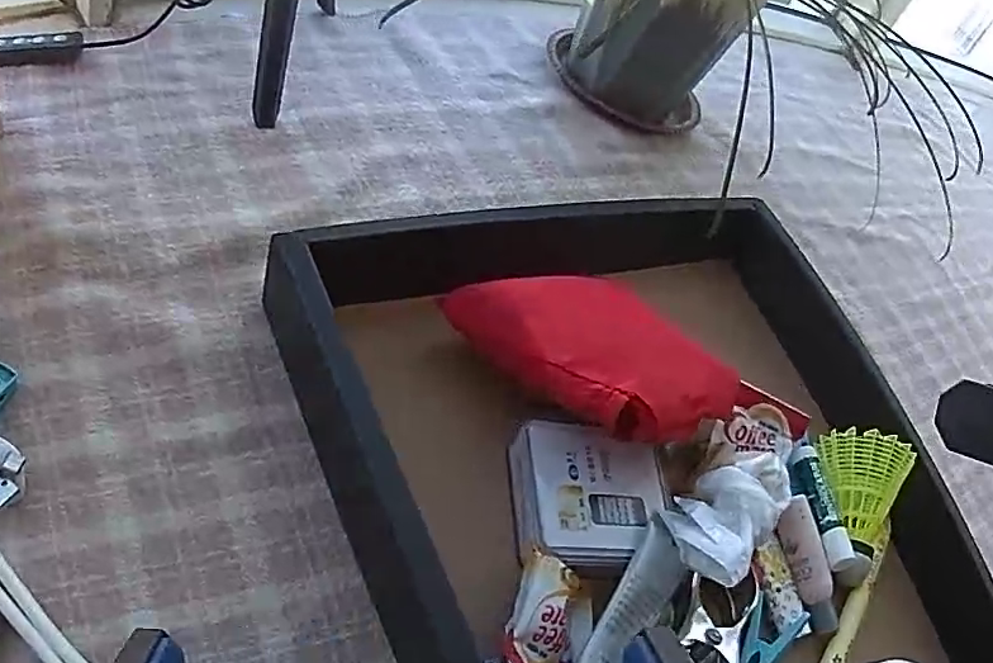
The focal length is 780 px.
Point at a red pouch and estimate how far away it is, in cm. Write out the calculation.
Pixel: (589, 354)
Opposite edges: (475, 284), (721, 418)
Size in pixels = √((721 - 475)² + (418 - 284)²) = 280 px
True size ≈ 12.7 cm
Distance = focal length × true size / size in pixels = 780 × 12.7 / 280 = 35.4 cm
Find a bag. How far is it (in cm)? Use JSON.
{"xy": [728, 506], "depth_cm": 31.5}
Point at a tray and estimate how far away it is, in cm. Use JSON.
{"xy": [367, 487], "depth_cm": 29.1}
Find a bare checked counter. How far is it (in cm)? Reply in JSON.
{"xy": [190, 335], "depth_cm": 34.1}
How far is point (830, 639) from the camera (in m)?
0.35
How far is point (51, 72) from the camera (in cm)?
41.3
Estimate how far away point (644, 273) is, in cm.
44.8
